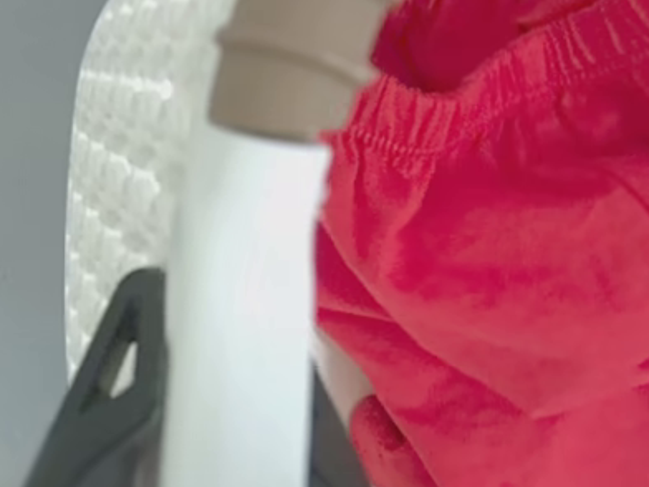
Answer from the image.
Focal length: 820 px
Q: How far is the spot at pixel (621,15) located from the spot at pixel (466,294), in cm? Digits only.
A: 6.1
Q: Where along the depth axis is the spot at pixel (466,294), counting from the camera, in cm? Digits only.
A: 17.8
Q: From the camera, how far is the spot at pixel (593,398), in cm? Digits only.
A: 19.4
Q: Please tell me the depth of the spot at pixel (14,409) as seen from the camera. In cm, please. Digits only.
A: 21.8
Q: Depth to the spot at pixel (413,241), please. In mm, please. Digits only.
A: 179
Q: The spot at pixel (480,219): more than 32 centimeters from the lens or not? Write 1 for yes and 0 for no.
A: 0
